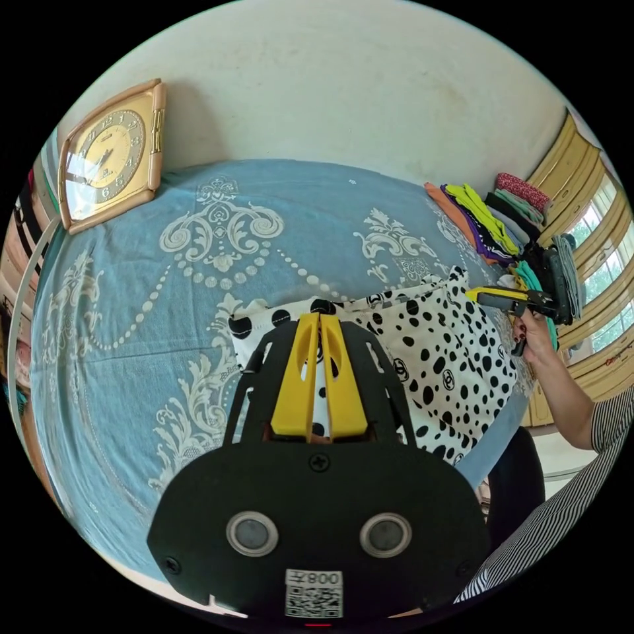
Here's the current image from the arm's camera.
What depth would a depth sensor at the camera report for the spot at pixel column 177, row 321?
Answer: Roughly 27.0 centimeters.
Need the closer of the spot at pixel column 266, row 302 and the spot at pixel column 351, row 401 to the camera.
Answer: The spot at pixel column 351, row 401.
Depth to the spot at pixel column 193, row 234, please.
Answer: Roughly 34.3 centimeters.
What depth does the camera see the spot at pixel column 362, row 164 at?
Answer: Roughly 64.2 centimeters.
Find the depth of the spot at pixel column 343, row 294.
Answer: Roughly 37.0 centimeters.
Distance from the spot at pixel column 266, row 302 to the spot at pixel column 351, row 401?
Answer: Roughly 28.3 centimeters.
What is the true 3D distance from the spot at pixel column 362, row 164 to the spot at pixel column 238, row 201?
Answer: Roughly 61.3 centimeters.
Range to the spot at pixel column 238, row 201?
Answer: Roughly 41.1 centimeters.
